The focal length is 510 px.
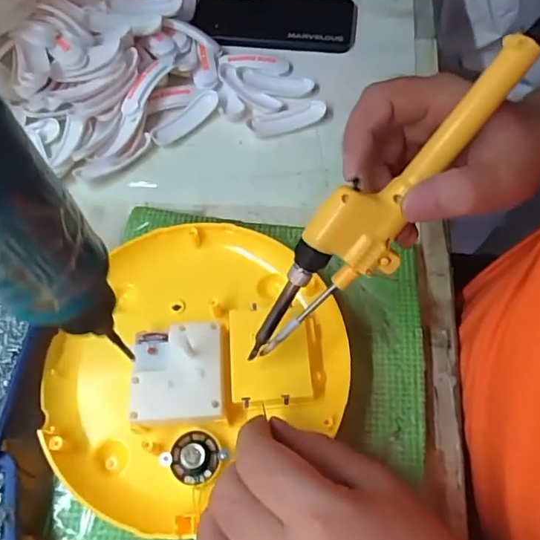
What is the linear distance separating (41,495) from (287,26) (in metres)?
0.444

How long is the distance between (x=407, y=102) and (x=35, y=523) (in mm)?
316

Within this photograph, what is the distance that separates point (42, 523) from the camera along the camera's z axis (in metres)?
0.313

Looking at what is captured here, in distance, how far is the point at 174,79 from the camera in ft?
1.495

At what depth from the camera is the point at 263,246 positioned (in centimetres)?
35.0

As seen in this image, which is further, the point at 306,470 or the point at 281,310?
the point at 281,310

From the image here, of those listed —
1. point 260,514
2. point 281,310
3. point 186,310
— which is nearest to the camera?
point 260,514

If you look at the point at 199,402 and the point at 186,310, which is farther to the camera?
the point at 186,310

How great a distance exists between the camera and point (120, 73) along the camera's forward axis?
42.7cm

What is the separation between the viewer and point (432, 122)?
259 millimetres

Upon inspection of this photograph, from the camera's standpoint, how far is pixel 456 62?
2.456 feet

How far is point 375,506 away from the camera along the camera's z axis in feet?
0.747

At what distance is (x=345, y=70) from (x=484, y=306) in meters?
0.264

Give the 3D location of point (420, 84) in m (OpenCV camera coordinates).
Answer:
(0.075, -0.092, 0.249)

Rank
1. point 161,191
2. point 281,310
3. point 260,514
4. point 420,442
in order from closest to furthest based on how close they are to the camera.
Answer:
point 260,514
point 281,310
point 420,442
point 161,191

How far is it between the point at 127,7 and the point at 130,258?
0.259 metres

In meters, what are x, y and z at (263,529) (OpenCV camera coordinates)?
(-0.003, 0.110, 0.226)

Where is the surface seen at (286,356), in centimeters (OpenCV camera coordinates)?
(1.0, 5.2, 31.5)

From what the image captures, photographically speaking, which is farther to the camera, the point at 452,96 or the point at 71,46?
the point at 71,46

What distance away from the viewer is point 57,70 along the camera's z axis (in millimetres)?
437

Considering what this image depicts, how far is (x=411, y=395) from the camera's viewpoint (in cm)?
32.7

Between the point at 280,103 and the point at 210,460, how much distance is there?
1.000 feet

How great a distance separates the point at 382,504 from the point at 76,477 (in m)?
0.168
